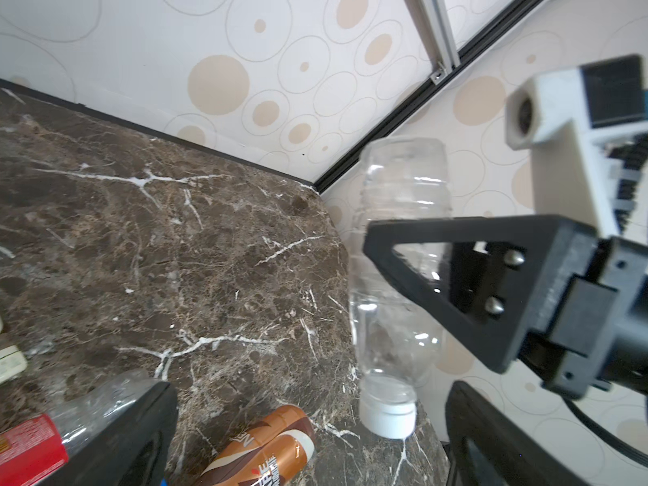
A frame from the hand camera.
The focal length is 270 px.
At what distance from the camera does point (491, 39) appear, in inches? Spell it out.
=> twenty-four inches
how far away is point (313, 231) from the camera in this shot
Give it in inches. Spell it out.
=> twenty-six inches
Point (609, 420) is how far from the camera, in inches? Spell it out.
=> twenty-one inches
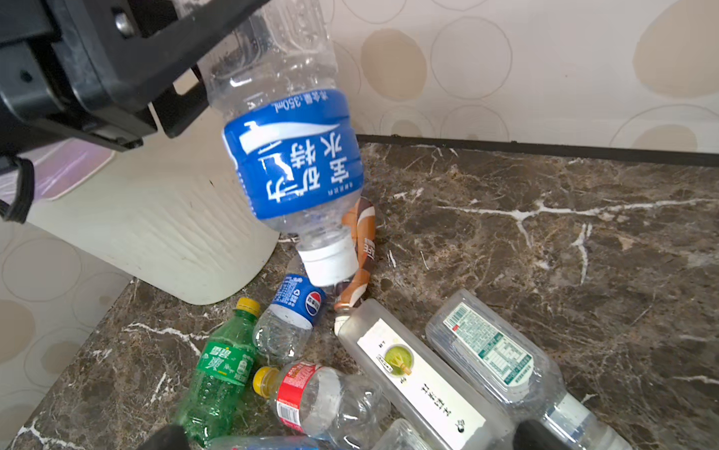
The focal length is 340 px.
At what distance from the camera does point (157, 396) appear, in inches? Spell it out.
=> seventeen inches
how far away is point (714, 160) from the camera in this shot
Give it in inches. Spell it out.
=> fifteen inches
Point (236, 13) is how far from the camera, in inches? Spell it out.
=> five inches
